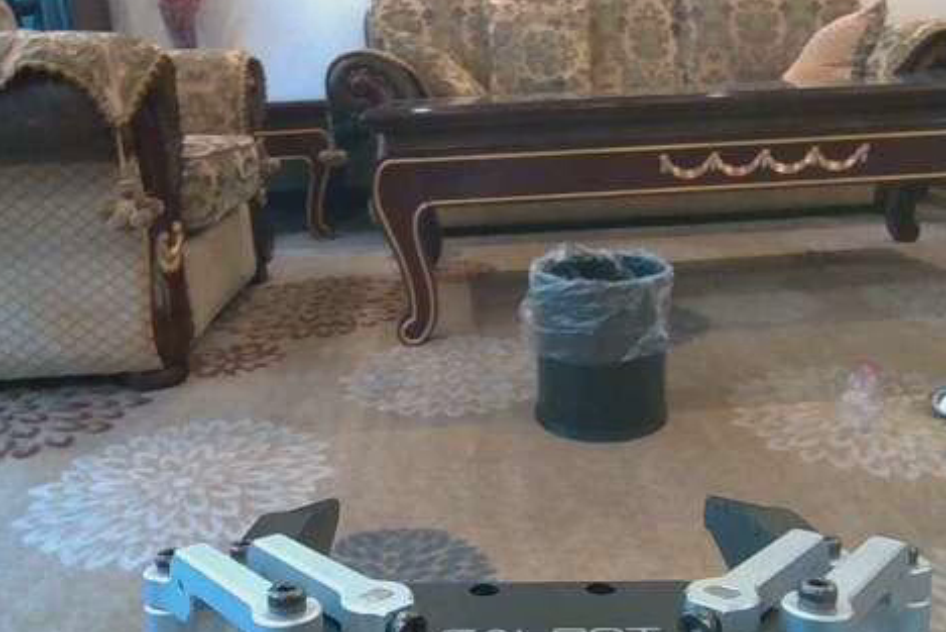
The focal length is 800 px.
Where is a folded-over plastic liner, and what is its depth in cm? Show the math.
Location: (594, 309)
Edges: (523, 301), (668, 310)
Size in pixels = √((668 − 523)² + (310 − 301)²) = 145 px
Actual size ≈ 22.2 cm
Depth = focal length × actual size / size in pixels = 800 × 22.2 / 145 = 122.5 cm
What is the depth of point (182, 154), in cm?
161.0
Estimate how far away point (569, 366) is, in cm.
125.7
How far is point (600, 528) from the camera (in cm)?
103.8
